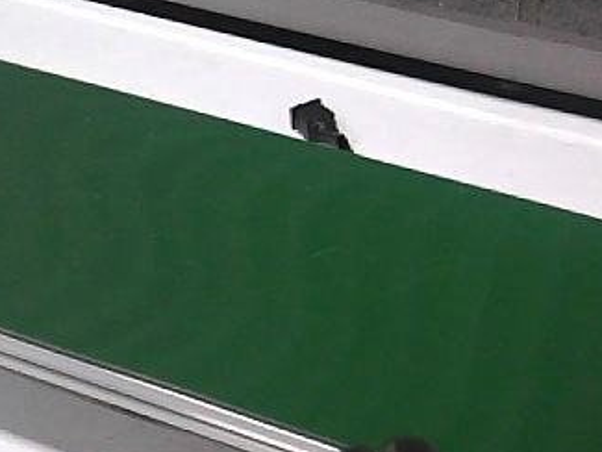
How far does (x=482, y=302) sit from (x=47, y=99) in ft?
0.77

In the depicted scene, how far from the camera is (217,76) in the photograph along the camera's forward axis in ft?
1.94

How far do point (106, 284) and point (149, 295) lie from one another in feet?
0.06

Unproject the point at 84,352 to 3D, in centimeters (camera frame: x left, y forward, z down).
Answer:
(7.7, 33.3, 4.6)

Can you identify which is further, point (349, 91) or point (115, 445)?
point (349, 91)

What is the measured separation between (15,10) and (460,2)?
31.1 cm

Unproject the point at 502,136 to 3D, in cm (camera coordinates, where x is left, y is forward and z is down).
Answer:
(-12.1, 54.1, -5.4)

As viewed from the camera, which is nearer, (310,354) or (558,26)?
(310,354)

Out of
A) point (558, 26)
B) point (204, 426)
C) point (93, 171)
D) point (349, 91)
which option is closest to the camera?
point (204, 426)

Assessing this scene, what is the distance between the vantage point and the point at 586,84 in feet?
1.79

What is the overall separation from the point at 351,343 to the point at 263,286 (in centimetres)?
4.4

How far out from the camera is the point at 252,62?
0.60 meters

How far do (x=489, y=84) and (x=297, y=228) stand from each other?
24.5 cm

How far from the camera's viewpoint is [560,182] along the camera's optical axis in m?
0.51

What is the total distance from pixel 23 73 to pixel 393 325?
0.793 ft

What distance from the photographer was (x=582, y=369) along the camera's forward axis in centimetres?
32.1

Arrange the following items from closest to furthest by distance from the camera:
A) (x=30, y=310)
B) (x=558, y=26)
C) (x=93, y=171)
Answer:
(x=30, y=310), (x=93, y=171), (x=558, y=26)

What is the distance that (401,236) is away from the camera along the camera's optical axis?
0.37 m

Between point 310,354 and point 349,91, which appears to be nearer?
point 310,354

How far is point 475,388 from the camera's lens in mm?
317

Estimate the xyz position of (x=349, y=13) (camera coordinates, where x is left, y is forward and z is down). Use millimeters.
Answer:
(-31, 584, -134)

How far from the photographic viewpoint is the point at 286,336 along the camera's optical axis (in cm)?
33.6

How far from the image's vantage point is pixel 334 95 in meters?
0.57
